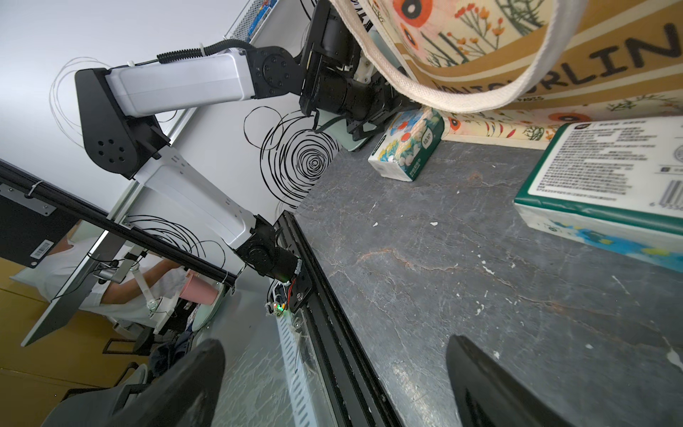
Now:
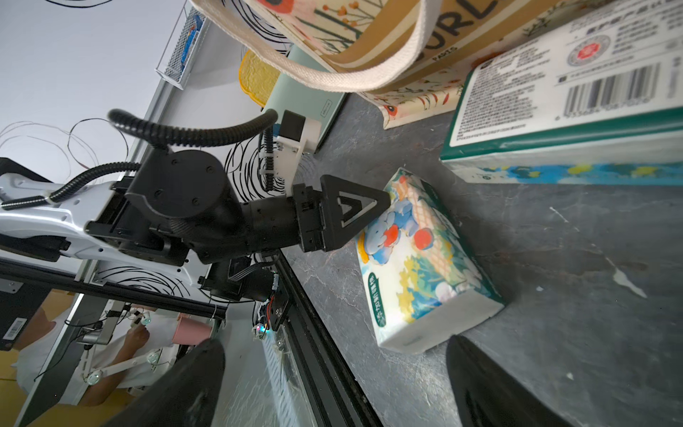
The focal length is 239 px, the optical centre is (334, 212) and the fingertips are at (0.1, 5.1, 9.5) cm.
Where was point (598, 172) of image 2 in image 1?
[673, 260]
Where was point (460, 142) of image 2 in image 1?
[540, 192]
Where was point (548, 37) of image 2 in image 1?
[656, 123]
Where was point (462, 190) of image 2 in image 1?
[519, 234]
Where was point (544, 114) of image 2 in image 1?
[639, 196]
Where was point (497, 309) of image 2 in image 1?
[541, 353]
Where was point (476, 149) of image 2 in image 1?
[556, 205]
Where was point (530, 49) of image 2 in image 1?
[635, 127]
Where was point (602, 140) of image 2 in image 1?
out of view
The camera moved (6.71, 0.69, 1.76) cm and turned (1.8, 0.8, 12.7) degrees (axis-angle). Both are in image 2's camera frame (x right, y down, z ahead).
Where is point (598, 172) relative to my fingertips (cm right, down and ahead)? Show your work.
In image 1: (673, 260)
Lens distortion: small
Without the rotation = (673, 260) rotated by (-1.8, -0.8, -12.7) degrees = (667, 193)
Disparity in x = 667 - 598 = 69 px
Pixels from centre = 667 - 334 = 333 px
Depth = (focal length * move right - pixels from centre * move ahead) / disparity = (239 * 6.71 - 333 * 1.76) / 69 = (1603.69 - 586.08) / 69 = 1017.61 / 69 = 14.7 cm
Right of the camera: about 16.3 cm
Down from the camera: about -2.3 cm
From the fingertips = (right, down, depth) - fingertips = (16.3, -2.3, 14.7) - (0.1, 5.1, 9.5) = (16.2, -7.4, 5.2) cm
Between the fingers? no
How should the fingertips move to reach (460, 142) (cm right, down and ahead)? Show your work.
In image 1: (540, 192)
Lens distortion: small
Without the rotation = (540, 192) rotated by (-1.8, -0.8, -12.7) degrees = (525, 156)
Disparity in x = 525 - 460 = 65 px
Pixels from centre = 525 - 334 = 191 px
Depth = (focal length * move right - pixels from centre * move ahead) / disparity = (239 * 6.71 - 191 * 1.76) / 65 = (1603.69 - 336.16) / 65 = 1267.53 / 65 = 19.5 cm
Right of the camera: about 10.4 cm
Down from the camera: about -5.4 cm
From the fingertips = (right, down, depth) - fingertips = (10.4, -5.4, 19.5) - (0.1, 5.1, 9.5) = (10.3, -10.5, 10.0) cm
Between the fingers? no
